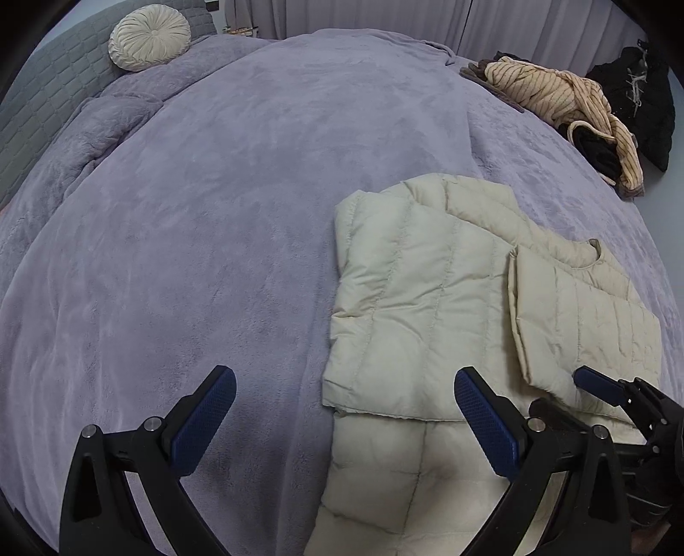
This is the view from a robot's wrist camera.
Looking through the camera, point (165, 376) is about 15.5 centimeters away.
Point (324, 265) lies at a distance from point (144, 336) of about 16.1 centimeters.
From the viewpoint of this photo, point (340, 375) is 15.4 centimeters away.
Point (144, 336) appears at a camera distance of 16.5 centimeters.
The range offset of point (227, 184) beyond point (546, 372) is 9.6 centimeters.
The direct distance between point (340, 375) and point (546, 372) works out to 14.8 centimeters.
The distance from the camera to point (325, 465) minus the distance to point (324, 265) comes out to -6.6 centimeters.
